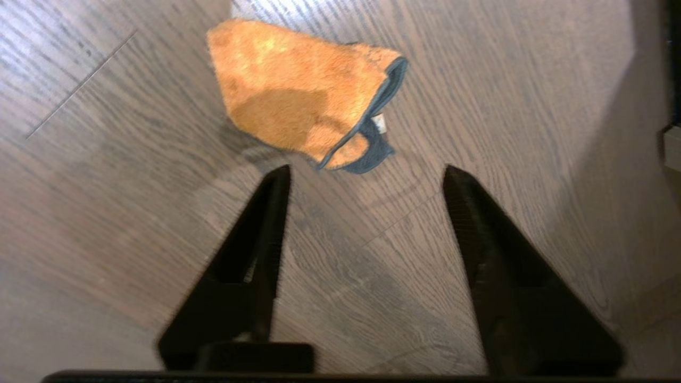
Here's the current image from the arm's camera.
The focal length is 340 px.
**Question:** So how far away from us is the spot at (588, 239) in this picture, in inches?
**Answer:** The camera is separated from the spot at (588, 239) by 18.7 in.

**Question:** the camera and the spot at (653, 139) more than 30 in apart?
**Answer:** No.

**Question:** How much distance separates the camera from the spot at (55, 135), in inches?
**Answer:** From the viewpoint of this photo, the spot at (55, 135) is 10.6 in away.

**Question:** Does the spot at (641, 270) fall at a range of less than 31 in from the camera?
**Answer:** Yes.

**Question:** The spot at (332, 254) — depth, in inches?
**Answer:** From the viewpoint of this photo, the spot at (332, 254) is 15.3 in away.

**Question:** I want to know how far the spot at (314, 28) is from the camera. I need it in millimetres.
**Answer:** Measured from the camera, the spot at (314, 28) is 271 mm away.

